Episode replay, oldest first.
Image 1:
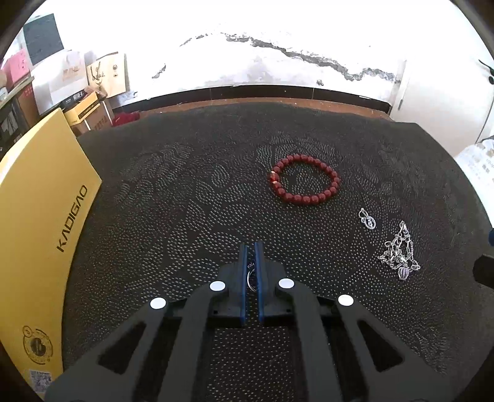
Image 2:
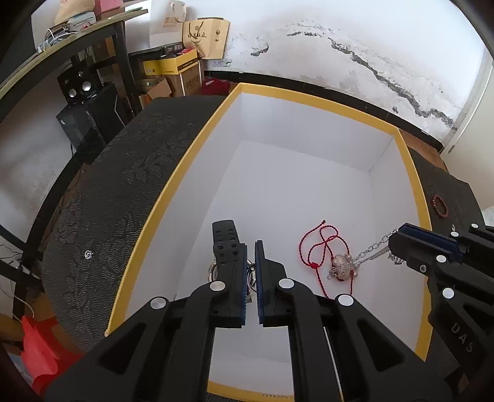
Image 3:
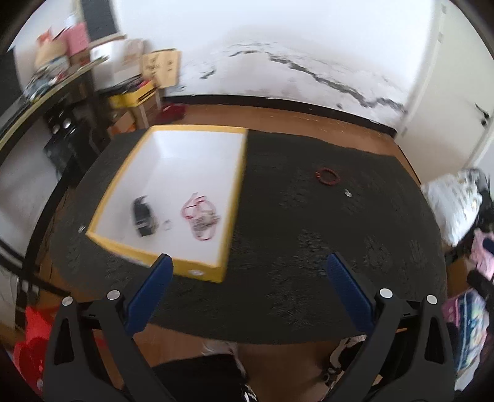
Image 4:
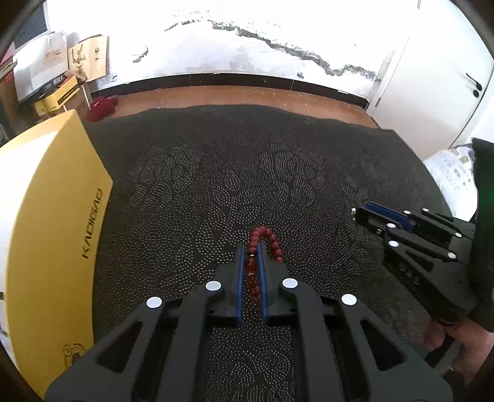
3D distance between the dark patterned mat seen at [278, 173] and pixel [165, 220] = 14.0 cm
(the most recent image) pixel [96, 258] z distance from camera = 14.0 cm
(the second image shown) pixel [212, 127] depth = 18.1 cm
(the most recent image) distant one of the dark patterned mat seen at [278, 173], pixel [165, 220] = the dark patterned mat seen at [278, 173]
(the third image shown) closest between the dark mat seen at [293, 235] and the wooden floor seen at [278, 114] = the dark mat
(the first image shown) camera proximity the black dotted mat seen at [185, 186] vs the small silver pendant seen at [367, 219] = the small silver pendant
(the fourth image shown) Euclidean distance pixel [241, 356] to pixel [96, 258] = 16.7 cm
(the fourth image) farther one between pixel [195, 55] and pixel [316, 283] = pixel [195, 55]
